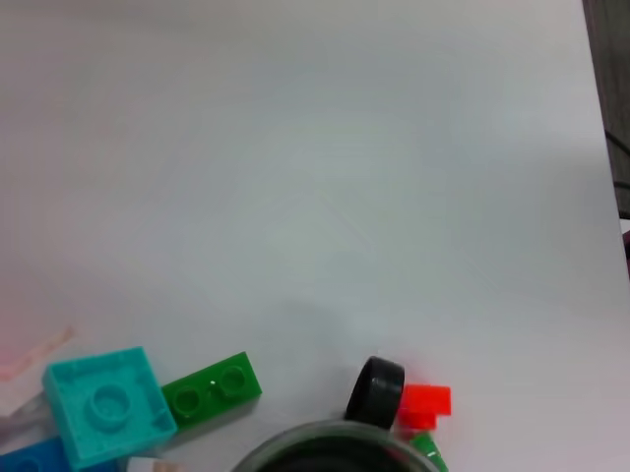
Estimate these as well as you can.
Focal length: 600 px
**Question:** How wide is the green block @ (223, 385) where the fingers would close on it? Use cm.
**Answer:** 1.6

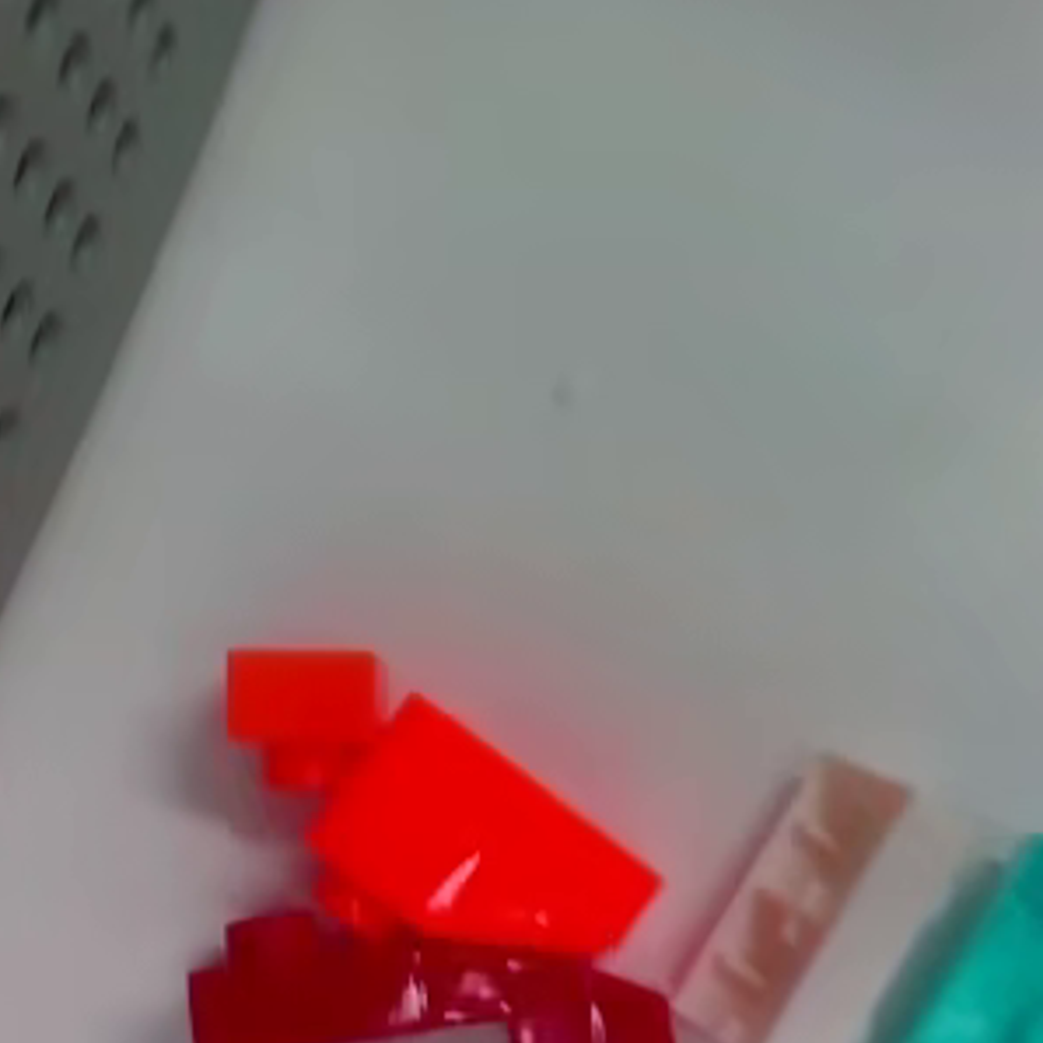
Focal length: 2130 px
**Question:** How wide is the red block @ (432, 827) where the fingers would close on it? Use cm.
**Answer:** 1.9

